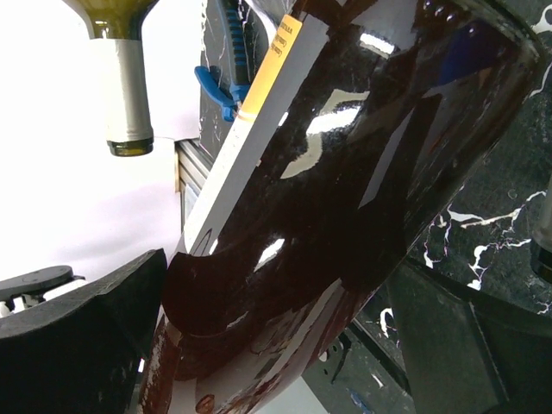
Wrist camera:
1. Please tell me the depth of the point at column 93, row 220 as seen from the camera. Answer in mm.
Around 596 millimetres
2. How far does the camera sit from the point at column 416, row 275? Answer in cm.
Around 11.4 centimetres
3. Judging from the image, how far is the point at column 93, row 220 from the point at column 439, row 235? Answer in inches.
Around 20.9 inches
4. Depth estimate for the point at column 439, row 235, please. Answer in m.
Around 0.241 metres
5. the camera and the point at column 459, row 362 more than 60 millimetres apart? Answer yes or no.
Yes
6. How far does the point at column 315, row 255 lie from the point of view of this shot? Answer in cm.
Around 10.5 centimetres
